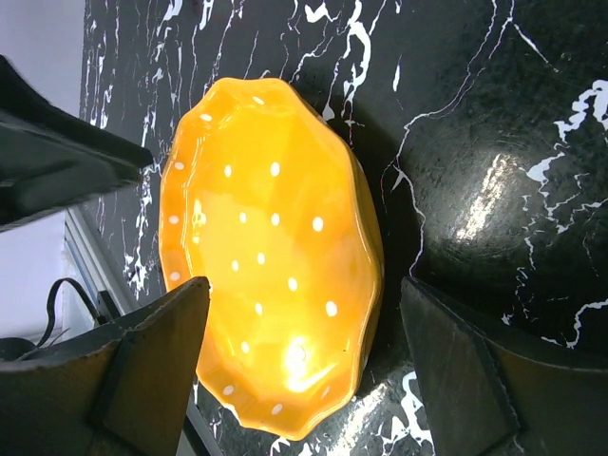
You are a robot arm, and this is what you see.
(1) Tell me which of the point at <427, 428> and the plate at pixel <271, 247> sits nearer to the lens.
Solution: the point at <427, 428>
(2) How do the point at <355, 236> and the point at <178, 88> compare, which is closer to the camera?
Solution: The nearer one is the point at <355, 236>.
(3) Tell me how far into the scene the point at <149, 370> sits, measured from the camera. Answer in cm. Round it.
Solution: Close to 9cm.
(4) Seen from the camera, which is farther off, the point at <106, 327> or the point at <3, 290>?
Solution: The point at <3, 290> is further.
